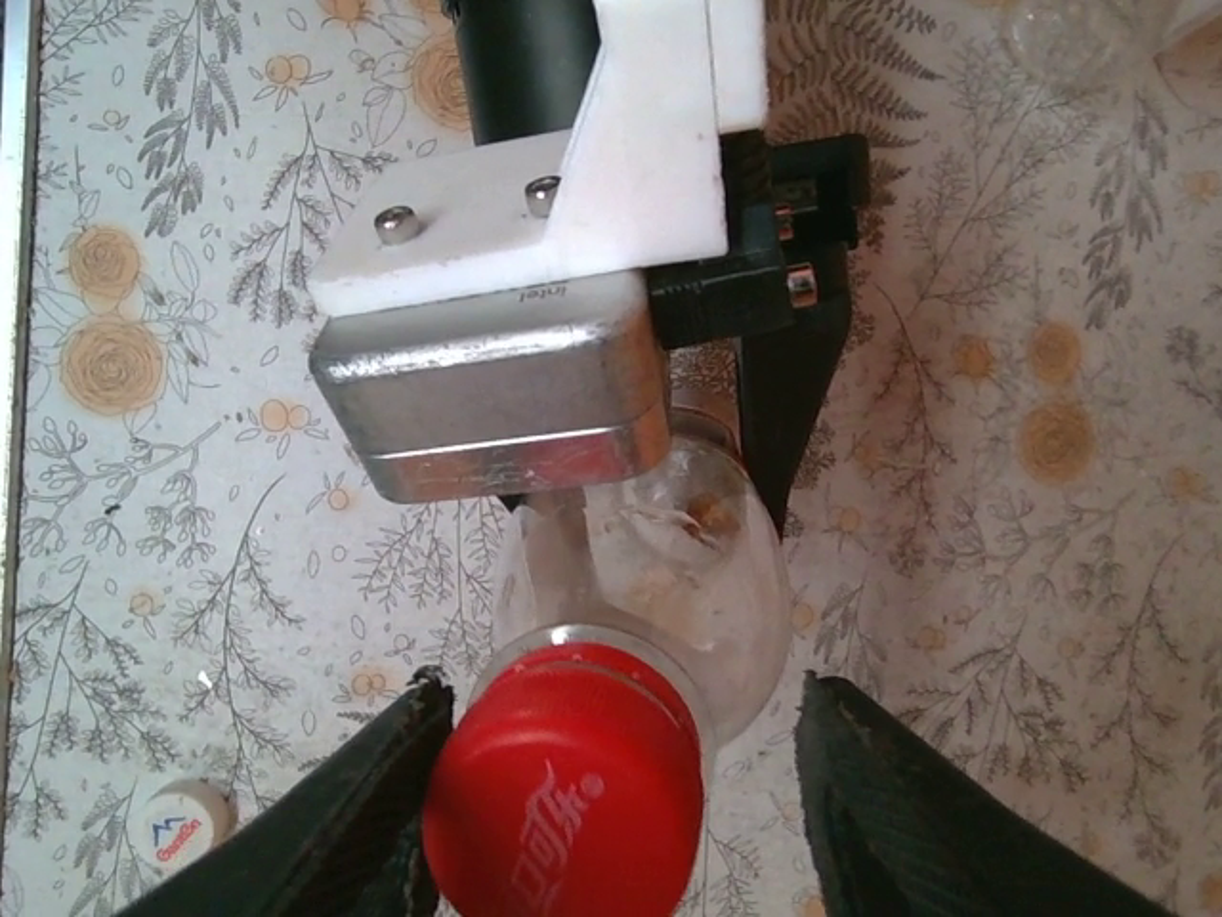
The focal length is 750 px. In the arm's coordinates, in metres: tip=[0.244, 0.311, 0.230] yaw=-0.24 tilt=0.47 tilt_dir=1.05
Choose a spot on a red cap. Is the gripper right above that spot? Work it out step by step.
Red cap: at (564, 784)
Where the gripper would land: (629, 714)
Gap right in the picture ≈ -0.010 m
Gap up in the picture ≈ 0.001 m
Picture right, in the arm's axes = (cos(yaw), sin(yaw)) = (cos(-0.24), sin(-0.24)) = (0.971, -0.238)
Picture up, in the arm's axes = (-sin(yaw), cos(yaw)) = (0.238, 0.971)
Move = gap right × picture right + gap up × picture up = -0.010 × (0.971, -0.238) + 0.001 × (0.238, 0.971) = (-0.009, 0.003) m
Target = tip + move = (0.244, 0.311) + (-0.009, 0.003) = (0.235, 0.314) m
Distance to move = √((-0.009)² + 0.003²) = 0.009 m
Lined up (within 0.02 m)? 0.009 < 0.02, so yes
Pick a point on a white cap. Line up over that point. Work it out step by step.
White cap: at (182, 826)
Where the gripper would land: (629, 714)
Gap right in the picture ≈ -0.151 m
Gap up in the picture ≈ -0.111 m
Picture right, in the arm's axes = (cos(yaw), sin(yaw)) = (cos(-0.24), sin(-0.24)) = (0.971, -0.238)
Picture up, in the arm's axes = (-sin(yaw), cos(yaw)) = (0.238, 0.971)
Move = gap right × picture right + gap up × picture up = -0.151 × (0.971, -0.238) + (-0.111) × (0.238, 0.971) = (-0.173, -0.072) m
Target = tip + move = (0.244, 0.311) + (-0.173, -0.072) = (0.071, 0.239) m
Distance to move = √((-0.173)² + (-0.072)²) = 0.187 m
Lined up before the move (within 0.02 m)? 0.187 ≥ 0.02, so no
